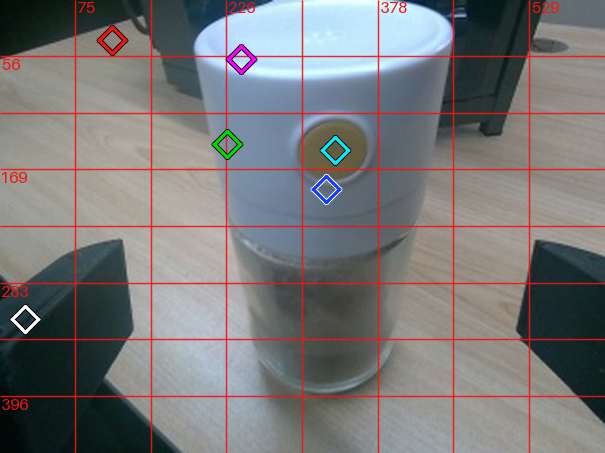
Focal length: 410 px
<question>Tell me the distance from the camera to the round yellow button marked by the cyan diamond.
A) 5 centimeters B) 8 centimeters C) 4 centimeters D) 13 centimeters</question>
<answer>B</answer>
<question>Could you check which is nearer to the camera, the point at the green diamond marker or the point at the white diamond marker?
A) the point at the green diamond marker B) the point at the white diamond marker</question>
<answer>B</answer>
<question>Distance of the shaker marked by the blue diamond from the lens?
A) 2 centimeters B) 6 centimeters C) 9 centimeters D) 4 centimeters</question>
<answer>C</answer>
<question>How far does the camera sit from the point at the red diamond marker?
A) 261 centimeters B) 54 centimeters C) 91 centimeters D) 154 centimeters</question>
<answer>B</answer>
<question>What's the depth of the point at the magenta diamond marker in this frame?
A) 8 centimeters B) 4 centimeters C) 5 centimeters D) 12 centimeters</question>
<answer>A</answer>
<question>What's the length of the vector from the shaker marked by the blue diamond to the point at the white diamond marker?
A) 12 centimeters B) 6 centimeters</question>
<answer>B</answer>
